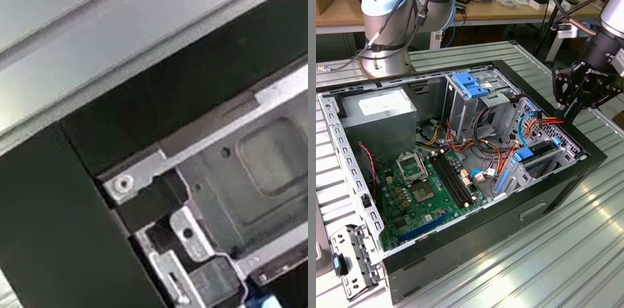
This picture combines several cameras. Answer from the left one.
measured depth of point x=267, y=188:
34.1 centimetres
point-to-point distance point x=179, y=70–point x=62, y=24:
20.2 centimetres
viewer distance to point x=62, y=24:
36.2 centimetres
